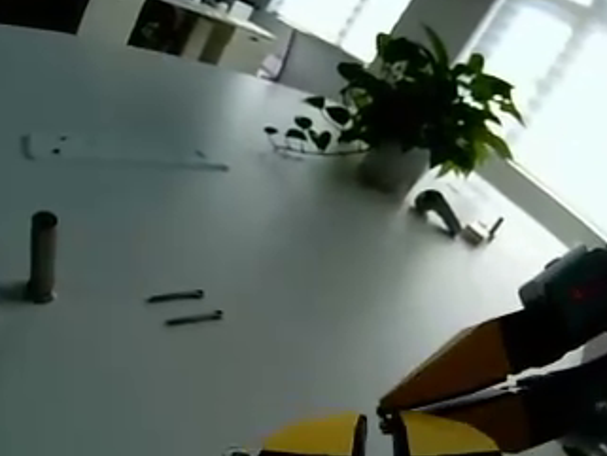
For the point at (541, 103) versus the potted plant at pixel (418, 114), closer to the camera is the potted plant at pixel (418, 114).
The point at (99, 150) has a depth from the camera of 44.8 cm.
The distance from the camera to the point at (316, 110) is 122.0 cm.
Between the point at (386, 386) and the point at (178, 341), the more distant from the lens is the point at (386, 386).
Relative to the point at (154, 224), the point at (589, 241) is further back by 143.4 cm.
